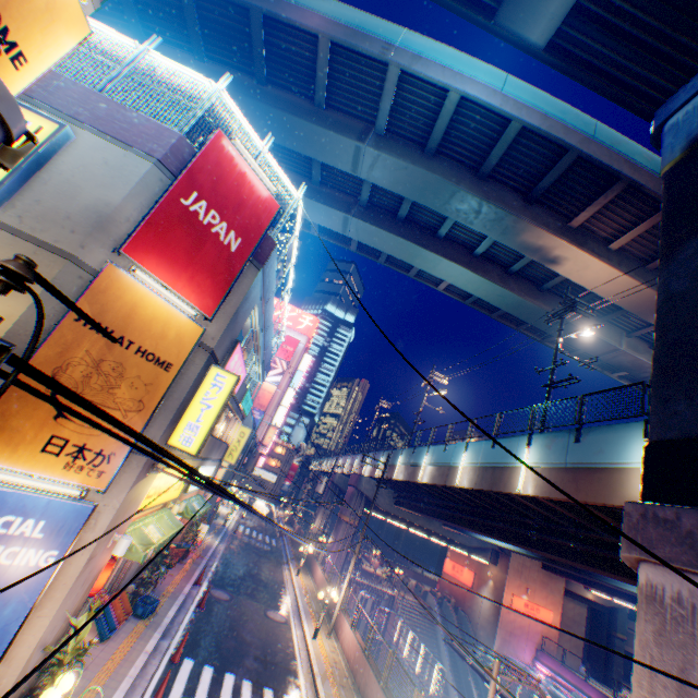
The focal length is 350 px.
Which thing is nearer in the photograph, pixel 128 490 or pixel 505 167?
pixel 128 490

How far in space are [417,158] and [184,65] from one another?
45.3ft

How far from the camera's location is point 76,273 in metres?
7.24

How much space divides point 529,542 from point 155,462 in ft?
56.2

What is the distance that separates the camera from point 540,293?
982 inches

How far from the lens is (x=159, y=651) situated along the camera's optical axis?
1184 centimetres

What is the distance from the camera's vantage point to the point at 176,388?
9094mm

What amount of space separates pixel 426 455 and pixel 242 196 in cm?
1999

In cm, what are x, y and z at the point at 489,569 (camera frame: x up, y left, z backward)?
(-2361, -1498, -3731)

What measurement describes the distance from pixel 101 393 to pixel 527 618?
43.0 metres

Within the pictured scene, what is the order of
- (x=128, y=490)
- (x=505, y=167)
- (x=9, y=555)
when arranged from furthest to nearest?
(x=505, y=167), (x=128, y=490), (x=9, y=555)

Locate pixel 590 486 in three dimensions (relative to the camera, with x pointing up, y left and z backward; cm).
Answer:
(-443, -775, -1120)

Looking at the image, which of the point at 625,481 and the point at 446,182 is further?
the point at 446,182

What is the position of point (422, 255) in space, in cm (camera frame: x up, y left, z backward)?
(653, -515, -2444)

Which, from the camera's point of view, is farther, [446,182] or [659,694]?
[446,182]

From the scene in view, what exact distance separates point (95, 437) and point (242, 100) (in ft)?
63.3

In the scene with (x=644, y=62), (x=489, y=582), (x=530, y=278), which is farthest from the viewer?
(x=489, y=582)

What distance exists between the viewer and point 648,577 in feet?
26.1

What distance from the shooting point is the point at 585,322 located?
25.2 m

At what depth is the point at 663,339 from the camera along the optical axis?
33.7ft

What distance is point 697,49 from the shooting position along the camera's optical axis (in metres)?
13.1

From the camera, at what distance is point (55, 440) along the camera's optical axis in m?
7.02

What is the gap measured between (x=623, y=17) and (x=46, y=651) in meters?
26.5
